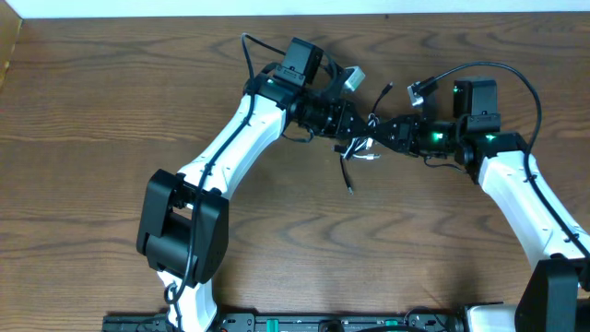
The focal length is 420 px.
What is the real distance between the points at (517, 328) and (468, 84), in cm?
34.3
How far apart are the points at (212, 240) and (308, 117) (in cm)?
30.3
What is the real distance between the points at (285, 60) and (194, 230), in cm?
31.3
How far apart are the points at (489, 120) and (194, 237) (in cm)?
45.6
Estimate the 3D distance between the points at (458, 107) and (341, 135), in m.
0.187
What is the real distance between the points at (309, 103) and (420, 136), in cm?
19.6
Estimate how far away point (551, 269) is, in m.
0.414
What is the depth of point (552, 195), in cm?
49.8
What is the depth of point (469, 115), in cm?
63.8
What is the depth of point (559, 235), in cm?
45.0
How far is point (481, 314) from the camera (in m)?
0.636
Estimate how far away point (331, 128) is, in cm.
71.4
